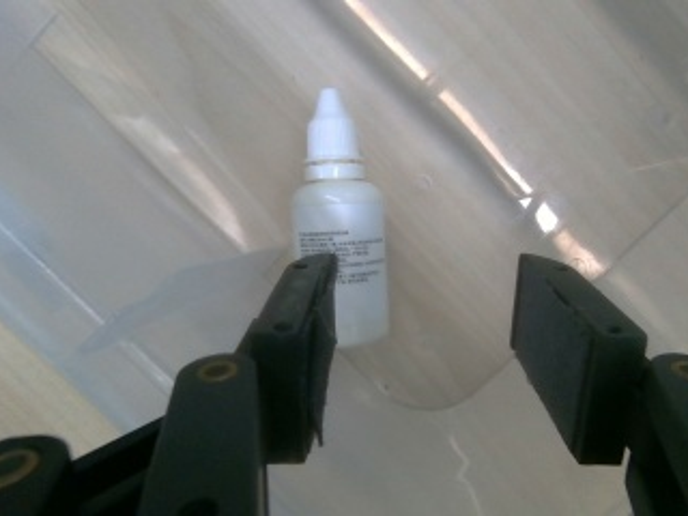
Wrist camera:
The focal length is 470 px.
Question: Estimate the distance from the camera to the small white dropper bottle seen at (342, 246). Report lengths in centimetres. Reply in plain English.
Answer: The small white dropper bottle seen at (342, 246) sits about 14.7 cm away.

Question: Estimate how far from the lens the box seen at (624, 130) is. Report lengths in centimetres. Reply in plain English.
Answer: Its depth is about 16.5 cm.

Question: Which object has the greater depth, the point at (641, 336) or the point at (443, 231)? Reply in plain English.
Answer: The point at (443, 231) is more distant.

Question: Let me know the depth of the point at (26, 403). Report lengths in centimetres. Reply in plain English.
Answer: It's roughly 20.2 cm from the lens.

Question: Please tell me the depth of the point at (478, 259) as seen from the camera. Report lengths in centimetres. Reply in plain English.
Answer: Its depth is about 17.6 cm.

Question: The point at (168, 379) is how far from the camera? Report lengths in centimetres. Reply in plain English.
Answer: Somewhere near 19.4 cm.

